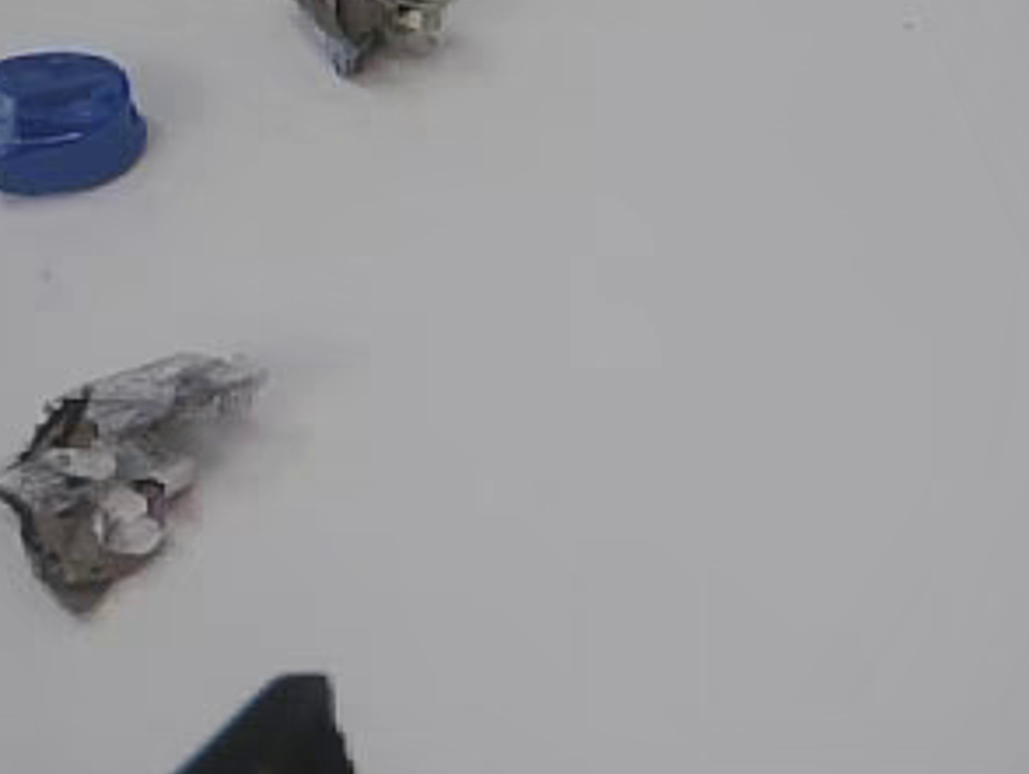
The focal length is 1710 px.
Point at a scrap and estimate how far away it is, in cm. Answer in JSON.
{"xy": [117, 481], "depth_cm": 38.0}
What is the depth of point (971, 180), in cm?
45.3
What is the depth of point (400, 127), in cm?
46.2
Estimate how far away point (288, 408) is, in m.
0.407
